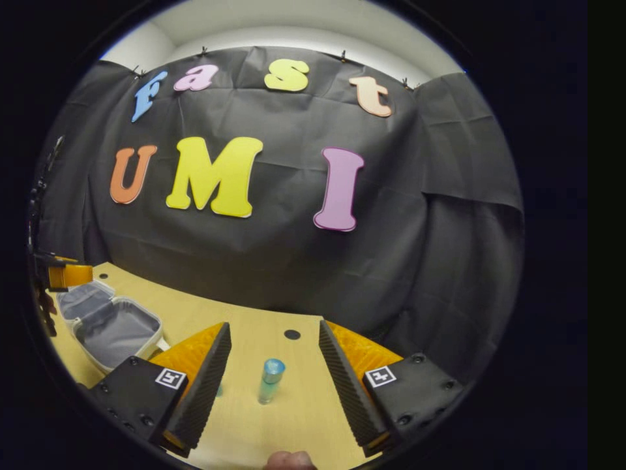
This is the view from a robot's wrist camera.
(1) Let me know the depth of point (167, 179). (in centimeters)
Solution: 64.8 cm.
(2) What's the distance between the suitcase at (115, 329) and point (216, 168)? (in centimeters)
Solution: 68.6 cm.
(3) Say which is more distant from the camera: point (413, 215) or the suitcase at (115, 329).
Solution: Point (413, 215).
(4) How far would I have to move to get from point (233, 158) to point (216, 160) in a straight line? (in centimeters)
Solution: 6.6 cm.
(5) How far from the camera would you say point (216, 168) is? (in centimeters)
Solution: 64.5 cm.
